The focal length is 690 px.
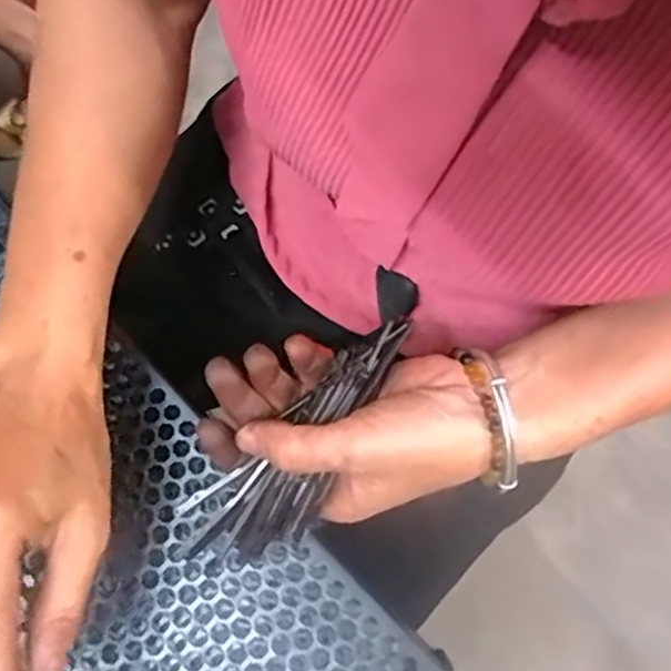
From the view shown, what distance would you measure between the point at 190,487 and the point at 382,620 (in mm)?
112

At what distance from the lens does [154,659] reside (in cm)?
32.3

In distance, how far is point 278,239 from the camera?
0.465 metres

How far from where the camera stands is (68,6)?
318 mm

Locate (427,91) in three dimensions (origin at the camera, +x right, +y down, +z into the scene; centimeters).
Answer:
(3.4, -9.0, 25.4)

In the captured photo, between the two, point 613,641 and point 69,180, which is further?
point 613,641

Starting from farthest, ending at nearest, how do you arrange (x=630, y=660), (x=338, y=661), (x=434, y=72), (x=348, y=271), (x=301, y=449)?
(x=630, y=660) > (x=348, y=271) > (x=338, y=661) > (x=301, y=449) > (x=434, y=72)

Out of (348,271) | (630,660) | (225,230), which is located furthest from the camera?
(630,660)

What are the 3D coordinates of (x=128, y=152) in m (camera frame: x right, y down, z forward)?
(-0.098, -0.087, 0.323)

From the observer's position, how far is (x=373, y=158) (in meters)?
0.283

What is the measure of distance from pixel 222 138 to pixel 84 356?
0.780 feet

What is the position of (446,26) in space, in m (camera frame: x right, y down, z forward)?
(0.038, -0.106, 0.234)

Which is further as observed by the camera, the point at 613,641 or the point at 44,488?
the point at 613,641

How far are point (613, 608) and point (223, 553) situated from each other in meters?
0.859

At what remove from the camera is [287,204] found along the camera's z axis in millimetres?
444

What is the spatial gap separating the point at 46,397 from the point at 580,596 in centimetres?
91.5

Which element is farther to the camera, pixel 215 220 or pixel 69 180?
pixel 215 220

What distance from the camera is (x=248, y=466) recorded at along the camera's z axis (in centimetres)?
32.1

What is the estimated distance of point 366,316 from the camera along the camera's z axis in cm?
45.6

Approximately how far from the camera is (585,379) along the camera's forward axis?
1.008ft

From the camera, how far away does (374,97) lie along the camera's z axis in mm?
264

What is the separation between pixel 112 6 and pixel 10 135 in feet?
3.183

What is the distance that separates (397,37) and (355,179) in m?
0.070
